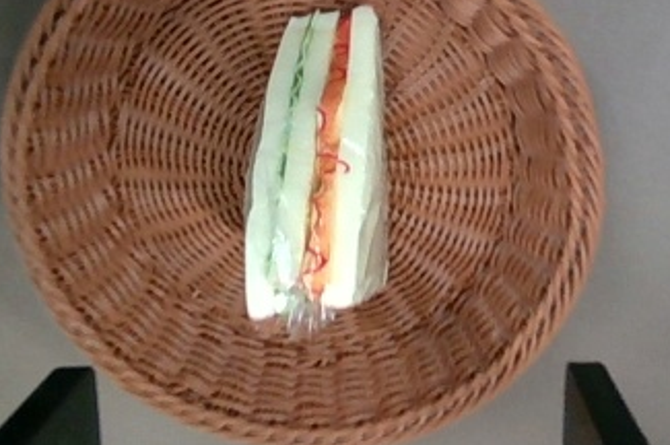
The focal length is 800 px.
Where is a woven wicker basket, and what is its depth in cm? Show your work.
Location: (81, 229)
Opposite edges: (1, 166), (603, 166)
Size in pixels = 603 - 1 = 602 px
True size ~ 29.2 cm
Depth = focal length * true size / size in pixels = 800 * 29.2 / 602 = 38.8 cm
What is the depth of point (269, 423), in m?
0.43
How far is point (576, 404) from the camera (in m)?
0.14
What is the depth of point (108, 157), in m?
0.43
